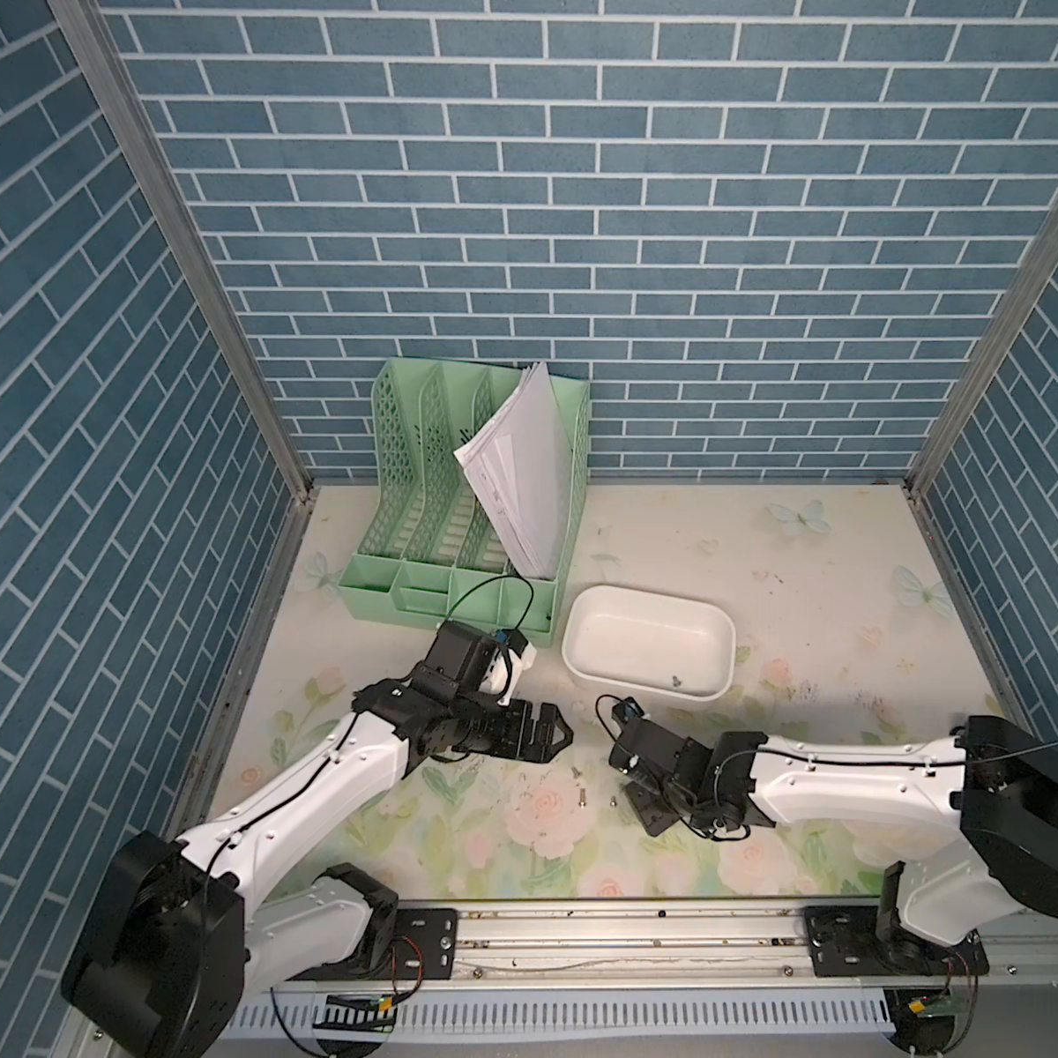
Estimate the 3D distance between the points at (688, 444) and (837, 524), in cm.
30.9
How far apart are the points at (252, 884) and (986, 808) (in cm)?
49.4
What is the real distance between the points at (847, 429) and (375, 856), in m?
1.020
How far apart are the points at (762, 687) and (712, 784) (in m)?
0.414
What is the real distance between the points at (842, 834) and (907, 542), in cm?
54.6
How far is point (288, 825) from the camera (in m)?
0.469
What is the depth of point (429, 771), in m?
0.883
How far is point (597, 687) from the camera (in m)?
0.913
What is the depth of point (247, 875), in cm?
42.6
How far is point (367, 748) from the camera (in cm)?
54.0
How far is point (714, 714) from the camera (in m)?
0.938
